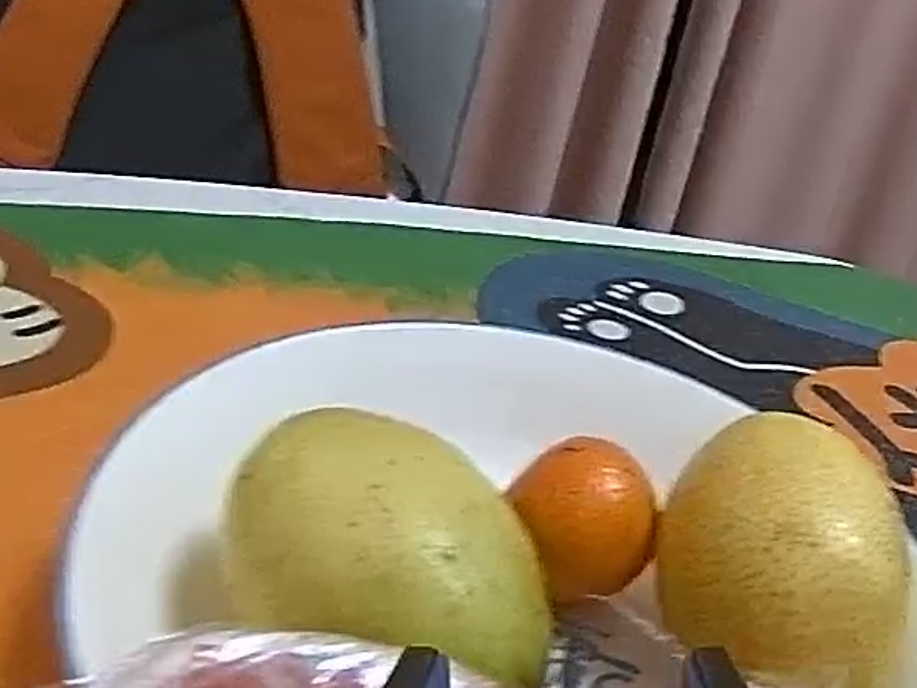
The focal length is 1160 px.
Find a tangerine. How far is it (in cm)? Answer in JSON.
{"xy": [583, 516], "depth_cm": 26.7}
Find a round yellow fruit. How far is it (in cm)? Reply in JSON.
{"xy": [782, 554], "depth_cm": 24.2}
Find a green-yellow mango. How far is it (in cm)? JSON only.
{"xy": [385, 547], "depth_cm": 21.2}
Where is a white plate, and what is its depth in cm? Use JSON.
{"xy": [151, 484], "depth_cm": 24.3}
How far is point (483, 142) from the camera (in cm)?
164.2
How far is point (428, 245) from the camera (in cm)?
45.2
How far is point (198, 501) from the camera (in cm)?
25.2
